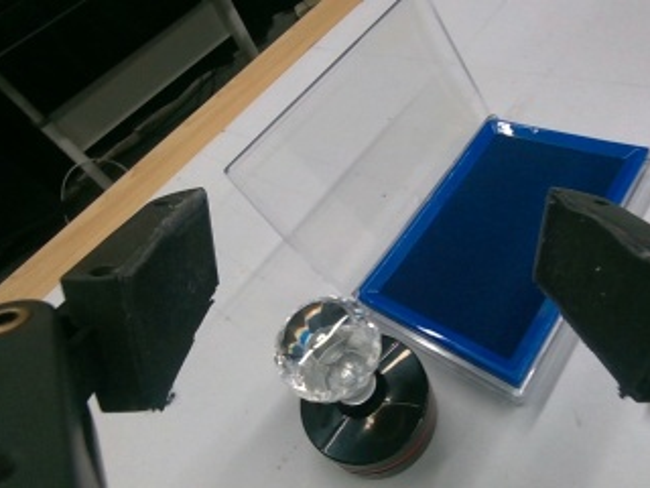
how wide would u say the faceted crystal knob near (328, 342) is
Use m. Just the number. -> 0.033
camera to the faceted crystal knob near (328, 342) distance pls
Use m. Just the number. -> 0.136
